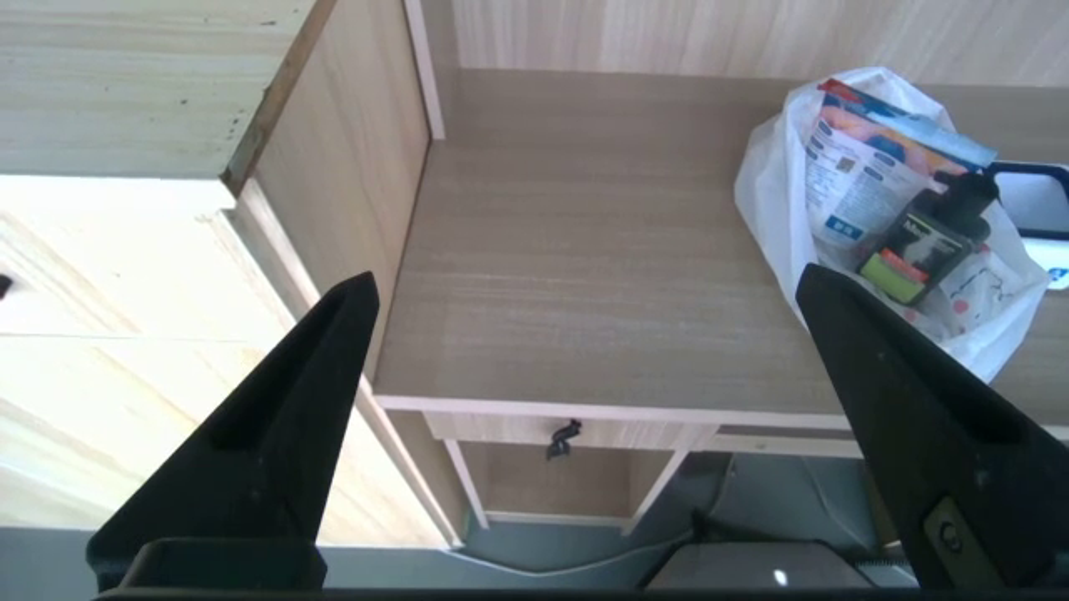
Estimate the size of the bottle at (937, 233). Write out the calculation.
True span ≈ 12.7 cm
Edge pixels: (886, 292), (988, 175)
Apparent span = √((988 - 886)² + (292 - 175)²) = 155 px
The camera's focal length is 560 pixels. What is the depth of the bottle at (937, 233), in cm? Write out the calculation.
Distance from the camera = focal length · true span / apparent span = 560 · 12.7 / 155 = 45.9 cm
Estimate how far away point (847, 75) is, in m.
0.514
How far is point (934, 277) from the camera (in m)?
0.479
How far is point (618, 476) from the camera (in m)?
1.031
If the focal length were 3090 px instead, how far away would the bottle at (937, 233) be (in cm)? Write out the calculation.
Distance from the camera = focal length · true span / apparent span = 3090 · 12.7 / 155 = 253.2 cm
